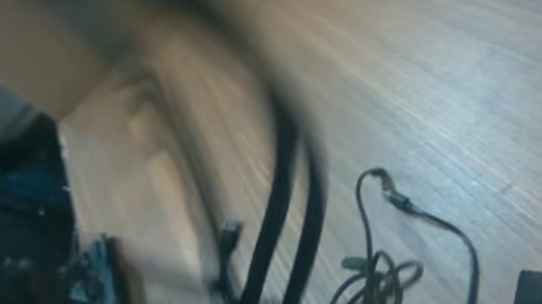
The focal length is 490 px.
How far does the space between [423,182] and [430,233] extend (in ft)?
0.15

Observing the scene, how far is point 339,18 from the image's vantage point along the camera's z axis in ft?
1.91

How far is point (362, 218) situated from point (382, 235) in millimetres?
27

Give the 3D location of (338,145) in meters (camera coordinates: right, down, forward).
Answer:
(0.068, -0.007, 0.491)

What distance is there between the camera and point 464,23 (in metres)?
0.47

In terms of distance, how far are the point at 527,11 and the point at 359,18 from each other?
189 mm

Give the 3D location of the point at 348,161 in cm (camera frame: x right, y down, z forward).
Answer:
(7.6, 0.8, 47.5)

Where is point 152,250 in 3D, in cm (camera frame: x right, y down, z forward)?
(-14.0, 11.6, 59.6)

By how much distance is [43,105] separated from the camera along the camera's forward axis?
924 millimetres

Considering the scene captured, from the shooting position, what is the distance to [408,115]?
17.95 inches

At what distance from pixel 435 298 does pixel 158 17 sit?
2.395ft

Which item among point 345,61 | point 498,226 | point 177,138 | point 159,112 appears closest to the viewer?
point 498,226

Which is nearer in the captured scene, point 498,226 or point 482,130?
point 498,226

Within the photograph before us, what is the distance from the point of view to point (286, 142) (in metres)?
0.54

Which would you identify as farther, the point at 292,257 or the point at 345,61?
the point at 345,61

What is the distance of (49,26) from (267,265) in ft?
2.04

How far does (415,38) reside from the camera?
0.49m

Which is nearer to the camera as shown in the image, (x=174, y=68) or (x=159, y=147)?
(x=159, y=147)

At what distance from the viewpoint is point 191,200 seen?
595 mm

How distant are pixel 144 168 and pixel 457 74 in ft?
1.44

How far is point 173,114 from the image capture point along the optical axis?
0.71 metres

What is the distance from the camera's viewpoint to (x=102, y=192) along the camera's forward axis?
0.73 metres

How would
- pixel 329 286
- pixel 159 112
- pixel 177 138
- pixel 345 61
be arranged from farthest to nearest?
pixel 159 112 → pixel 177 138 → pixel 345 61 → pixel 329 286
